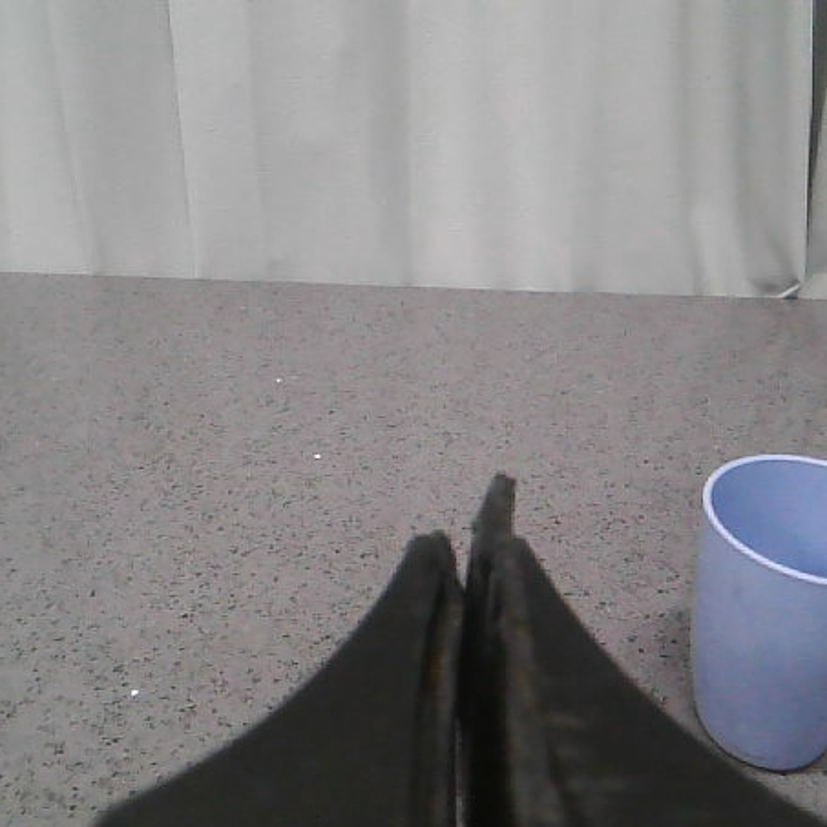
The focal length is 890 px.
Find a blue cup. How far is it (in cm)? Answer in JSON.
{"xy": [806, 612], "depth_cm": 30.1}
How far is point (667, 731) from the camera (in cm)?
7.5
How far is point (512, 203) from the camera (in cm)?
76.0
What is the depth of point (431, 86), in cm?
72.0
